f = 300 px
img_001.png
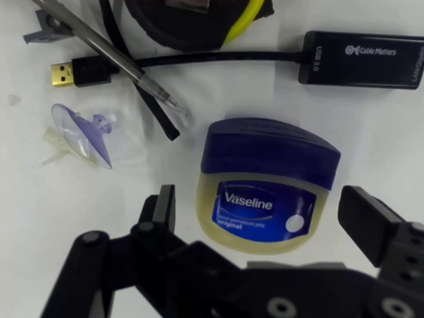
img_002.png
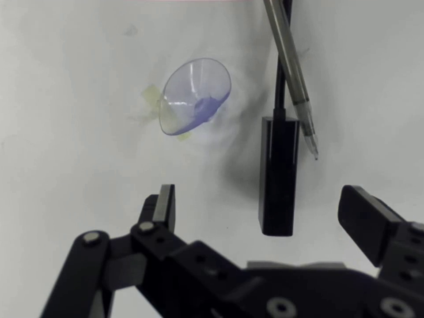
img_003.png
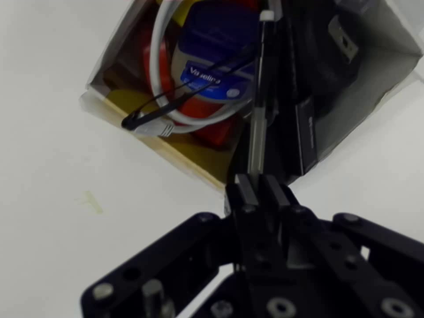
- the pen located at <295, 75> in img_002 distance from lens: 15.3 cm
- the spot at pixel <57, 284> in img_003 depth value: 43.8 cm
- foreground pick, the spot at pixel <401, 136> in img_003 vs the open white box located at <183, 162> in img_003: the open white box located at <183, 162> in img_003
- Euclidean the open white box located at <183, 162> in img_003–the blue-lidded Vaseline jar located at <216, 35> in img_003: 10.2 cm
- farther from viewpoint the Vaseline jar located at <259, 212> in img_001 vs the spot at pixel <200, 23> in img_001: the Vaseline jar located at <259, 212> in img_001
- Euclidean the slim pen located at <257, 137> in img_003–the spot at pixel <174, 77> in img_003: 10.5 cm
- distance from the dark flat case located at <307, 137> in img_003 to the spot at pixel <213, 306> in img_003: 18.1 cm
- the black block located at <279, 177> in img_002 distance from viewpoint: 15.5 cm
